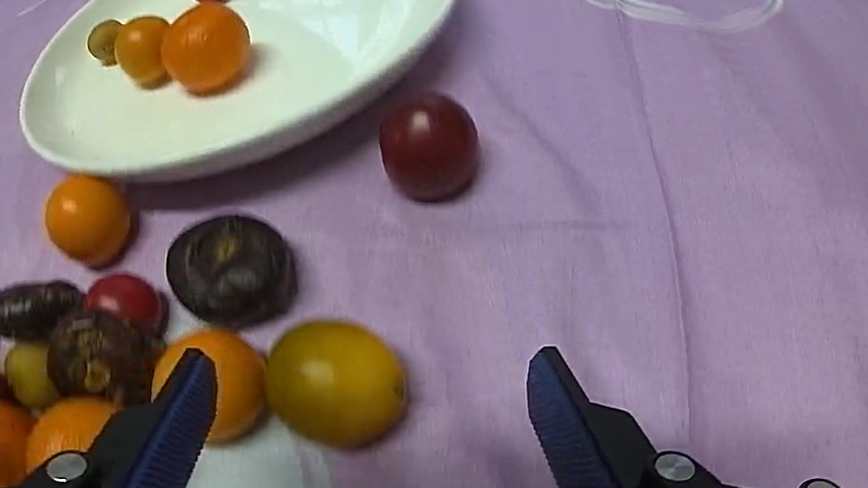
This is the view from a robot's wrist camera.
If I want to set a napkin beside the dark red fruit @ 427,139 on the side away from the orange @ 207,45, which side of the dark red fruit @ 427,139 is that in the image, left or right?
Answer: Right.
If the arm adds an item to the left end of the row formed by the dark brown fruit @ 232,268 and the dark red fruit @ 427,139, which one does it go next to, the dark red fruit @ 427,139 or the dark brown fruit @ 232,268?
Answer: The dark brown fruit.
